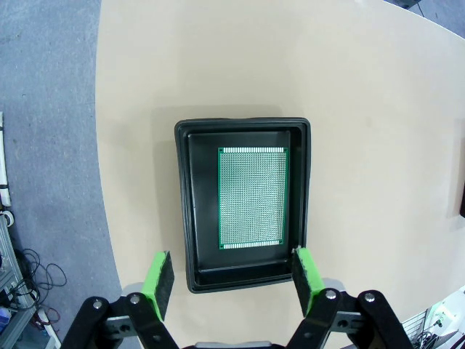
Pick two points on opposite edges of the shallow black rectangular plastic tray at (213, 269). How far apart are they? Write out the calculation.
Actual size ≈ 13.4 cm
Endpoints: (181, 207), (307, 196)
Size in pixels = √((307 − 181)² + (207 − 196)²) = 126 px
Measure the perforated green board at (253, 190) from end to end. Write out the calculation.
Actual size ≈ 11.8 cm
Endpoints: (253, 147), (253, 246)
Size in pixels = 246 − 147 = 99 px
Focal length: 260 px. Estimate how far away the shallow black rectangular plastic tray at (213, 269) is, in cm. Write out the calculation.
Depth = focal length × actual size ÷ size in pixels = 260 × 13.4 ÷ 126 = 27.7 cm
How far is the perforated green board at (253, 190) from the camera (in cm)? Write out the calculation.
Depth = focal length × actual size ÷ size in pixels = 260 × 11.8 ÷ 99 = 31.0 cm
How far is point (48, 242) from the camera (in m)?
1.112
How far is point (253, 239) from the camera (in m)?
0.307
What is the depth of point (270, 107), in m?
0.283
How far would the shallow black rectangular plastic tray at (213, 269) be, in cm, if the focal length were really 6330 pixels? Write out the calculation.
Depth = focal length × actual size ÷ size in pixels = 6330 × 13.4 ÷ 126 = 673.2 cm
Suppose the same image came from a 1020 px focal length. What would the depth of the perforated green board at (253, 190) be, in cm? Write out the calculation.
Depth = focal length × actual size ÷ size in pixels = 1020 × 11.8 ÷ 99 = 121.6 cm
